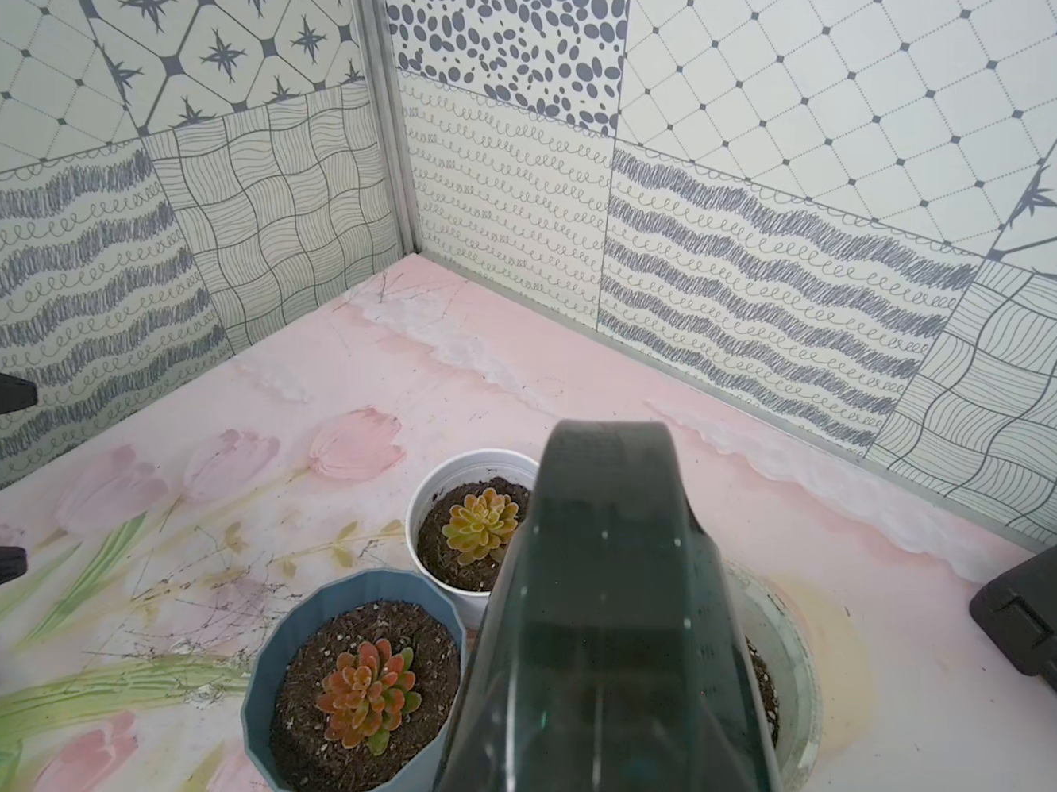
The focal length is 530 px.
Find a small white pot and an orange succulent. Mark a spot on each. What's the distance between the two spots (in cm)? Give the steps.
Small white pot: pixel (479, 466), depth ~ 48.8 cm
Orange succulent: pixel (368, 697), depth ~ 35.1 cm
Offset in the image plane ~ 13.3 cm
Depth offset = 48.8 - 35.1 = 13.7 cm
Distance = sqrt(offset in the image plane**2 + depth offset**2) = sqrt(13.3**2 + 13.7**2) = 19.1 cm
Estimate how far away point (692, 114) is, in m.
0.590
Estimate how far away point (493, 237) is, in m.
0.858
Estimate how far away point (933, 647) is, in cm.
51.5
